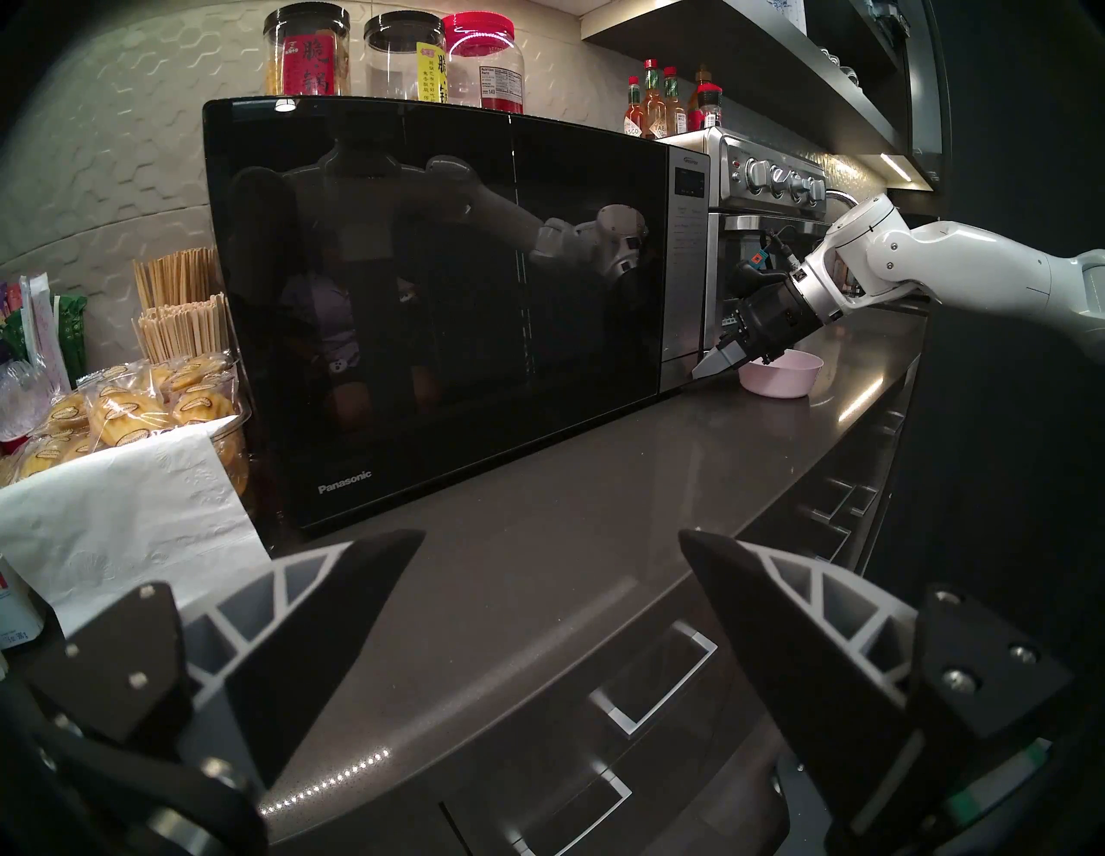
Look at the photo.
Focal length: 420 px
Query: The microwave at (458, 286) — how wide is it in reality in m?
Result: roughly 0.292 meters
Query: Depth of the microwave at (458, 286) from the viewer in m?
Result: roughly 0.326 meters
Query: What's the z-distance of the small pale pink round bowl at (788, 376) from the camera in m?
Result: roughly 0.531 meters
